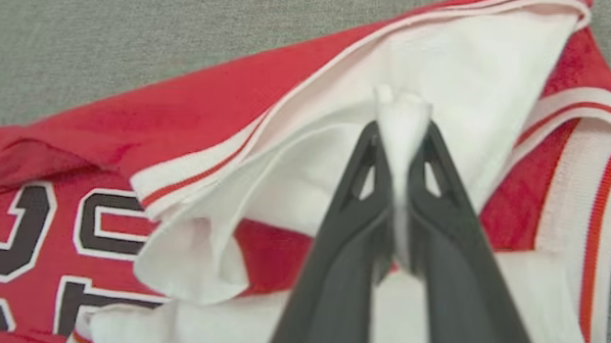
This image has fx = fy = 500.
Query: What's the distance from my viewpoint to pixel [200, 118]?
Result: 18.4 centimetres
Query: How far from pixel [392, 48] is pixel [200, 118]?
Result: 7.7 centimetres
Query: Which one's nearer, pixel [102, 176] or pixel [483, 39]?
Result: pixel [483, 39]
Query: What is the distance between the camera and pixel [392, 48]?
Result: 14.0 centimetres
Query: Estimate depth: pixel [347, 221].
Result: 7.8 centimetres
